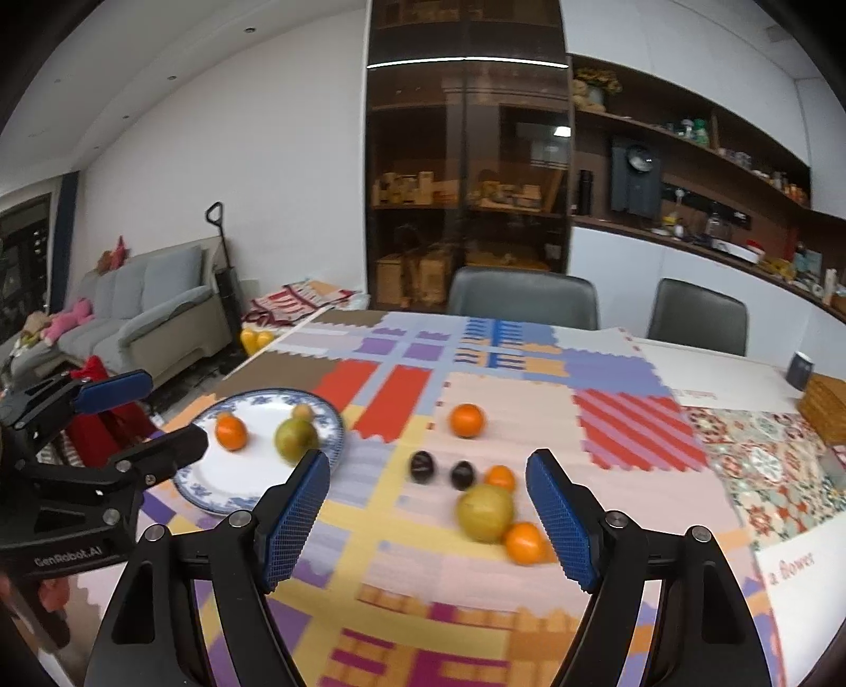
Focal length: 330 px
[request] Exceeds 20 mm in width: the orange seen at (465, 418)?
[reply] yes
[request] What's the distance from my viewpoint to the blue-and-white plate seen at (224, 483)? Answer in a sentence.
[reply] The camera is 273 mm from the blue-and-white plate seen at (224, 483).
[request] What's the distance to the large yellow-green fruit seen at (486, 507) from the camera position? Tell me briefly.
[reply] Approximately 227 mm.
